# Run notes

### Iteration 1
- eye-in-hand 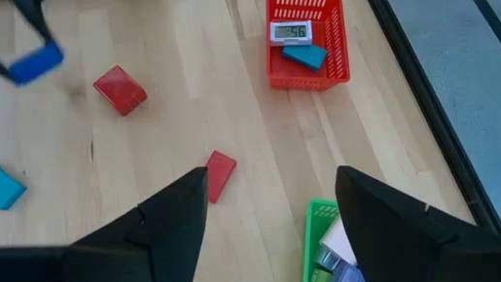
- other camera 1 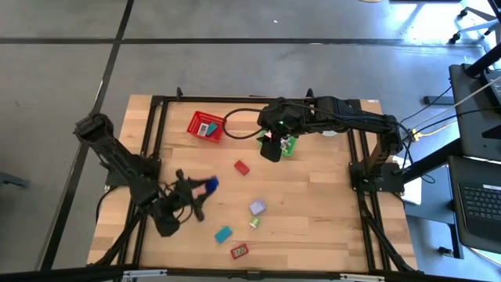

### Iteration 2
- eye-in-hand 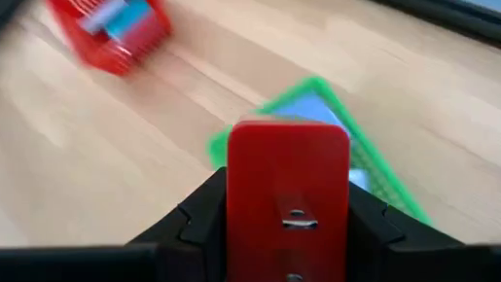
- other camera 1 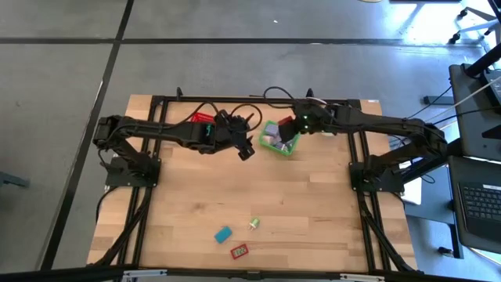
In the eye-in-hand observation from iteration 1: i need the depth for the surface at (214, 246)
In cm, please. 40.5 cm
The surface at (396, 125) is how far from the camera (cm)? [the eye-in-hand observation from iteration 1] 47.3 cm
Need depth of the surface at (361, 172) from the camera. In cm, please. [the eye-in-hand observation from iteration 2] 24.1 cm
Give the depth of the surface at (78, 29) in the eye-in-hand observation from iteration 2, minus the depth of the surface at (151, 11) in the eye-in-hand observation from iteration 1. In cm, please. -11.5 cm
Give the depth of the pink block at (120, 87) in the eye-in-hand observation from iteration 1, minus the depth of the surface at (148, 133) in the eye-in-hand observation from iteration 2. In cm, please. 6.9 cm
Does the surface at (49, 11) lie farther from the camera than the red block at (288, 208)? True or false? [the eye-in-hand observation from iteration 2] true
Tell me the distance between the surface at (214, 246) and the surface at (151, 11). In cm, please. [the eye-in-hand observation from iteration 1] 37.2 cm
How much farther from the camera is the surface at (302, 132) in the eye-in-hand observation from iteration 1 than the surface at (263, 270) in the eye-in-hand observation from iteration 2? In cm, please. 38.5 cm
